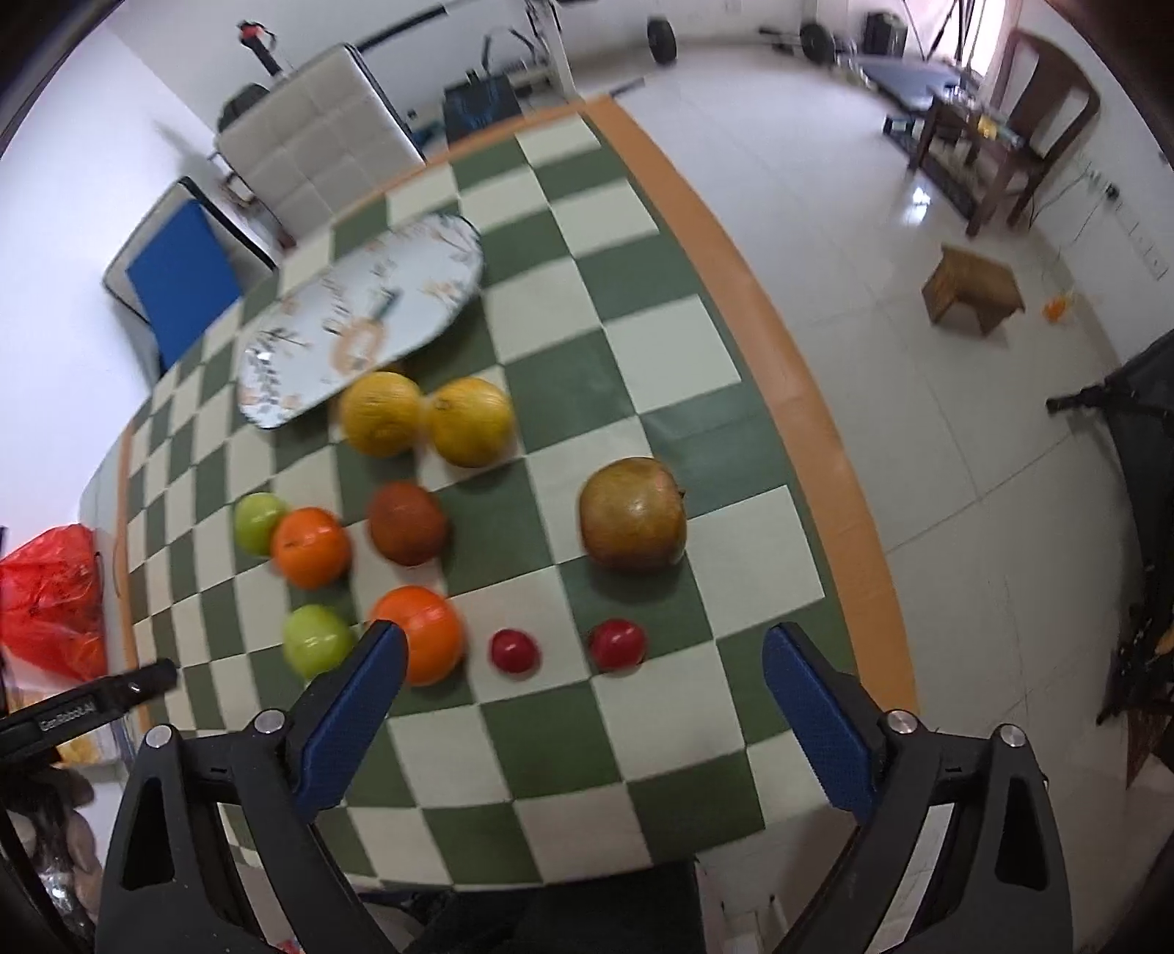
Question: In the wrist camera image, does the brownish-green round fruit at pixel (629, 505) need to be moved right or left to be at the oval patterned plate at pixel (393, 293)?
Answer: left

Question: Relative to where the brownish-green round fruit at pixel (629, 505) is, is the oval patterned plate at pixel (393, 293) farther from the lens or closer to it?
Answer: farther

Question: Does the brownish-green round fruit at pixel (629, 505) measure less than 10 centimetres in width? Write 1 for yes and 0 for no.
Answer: 1

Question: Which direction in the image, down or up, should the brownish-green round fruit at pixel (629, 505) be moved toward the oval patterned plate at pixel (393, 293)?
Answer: up

